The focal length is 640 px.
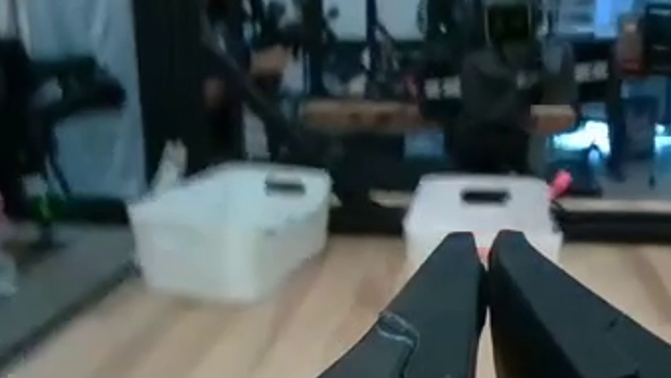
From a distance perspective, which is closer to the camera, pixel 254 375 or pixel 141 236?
pixel 254 375

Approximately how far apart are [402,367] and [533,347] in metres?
0.021

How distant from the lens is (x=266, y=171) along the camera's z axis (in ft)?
2.596

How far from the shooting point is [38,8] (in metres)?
2.832

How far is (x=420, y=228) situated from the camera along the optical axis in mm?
561

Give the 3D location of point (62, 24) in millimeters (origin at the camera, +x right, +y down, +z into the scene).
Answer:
(-1165, -715, 2946)

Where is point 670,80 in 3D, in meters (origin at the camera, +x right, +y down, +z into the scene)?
(1.974, -0.641, 3.530)

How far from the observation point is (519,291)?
0.081m

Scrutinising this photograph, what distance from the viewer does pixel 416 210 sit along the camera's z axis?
61.3cm

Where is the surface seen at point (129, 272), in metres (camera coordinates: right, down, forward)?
(-0.211, 0.086, 0.715)

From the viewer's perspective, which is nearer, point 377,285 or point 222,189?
point 377,285

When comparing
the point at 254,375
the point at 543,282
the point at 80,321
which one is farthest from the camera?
the point at 80,321

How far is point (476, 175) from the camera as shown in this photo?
737mm

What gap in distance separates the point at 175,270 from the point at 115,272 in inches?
4.15

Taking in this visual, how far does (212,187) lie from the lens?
761mm

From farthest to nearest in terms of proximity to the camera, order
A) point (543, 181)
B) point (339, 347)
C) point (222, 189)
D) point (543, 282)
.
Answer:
point (222, 189) → point (543, 181) → point (339, 347) → point (543, 282)

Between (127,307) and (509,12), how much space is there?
44.6 centimetres

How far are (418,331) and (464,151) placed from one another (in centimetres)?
65.7

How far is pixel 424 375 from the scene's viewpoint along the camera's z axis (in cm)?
6.2

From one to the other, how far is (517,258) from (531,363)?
0.019m

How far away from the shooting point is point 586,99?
0.577 meters

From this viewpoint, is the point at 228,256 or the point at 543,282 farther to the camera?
the point at 228,256
